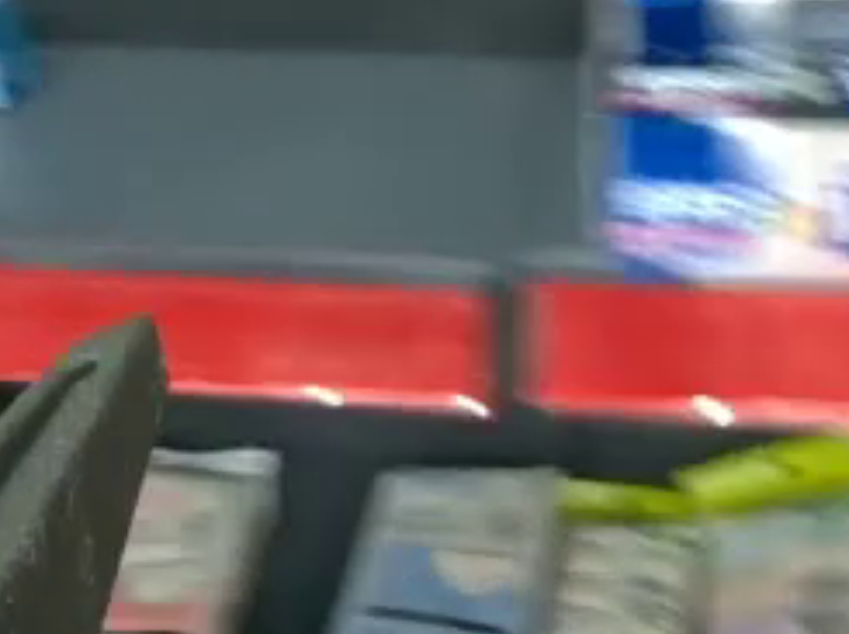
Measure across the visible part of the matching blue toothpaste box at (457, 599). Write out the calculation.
True size ~ 11.9 cm
Edge pixels: (349, 586), (538, 609)
Size in pixels = sqrt((538 - 349)**2 + (609 - 586)**2) = 190 px
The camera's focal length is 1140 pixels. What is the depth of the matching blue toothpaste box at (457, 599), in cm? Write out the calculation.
Distance = focal length * true size / size in pixels = 1140 * 11.9 / 190 = 71.4 cm
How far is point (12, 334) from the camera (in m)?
0.386
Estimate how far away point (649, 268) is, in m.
0.340
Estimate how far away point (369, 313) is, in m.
0.365
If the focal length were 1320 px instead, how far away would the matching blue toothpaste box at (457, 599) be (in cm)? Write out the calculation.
Distance = focal length * true size / size in pixels = 1320 * 11.9 / 190 = 82.7 cm
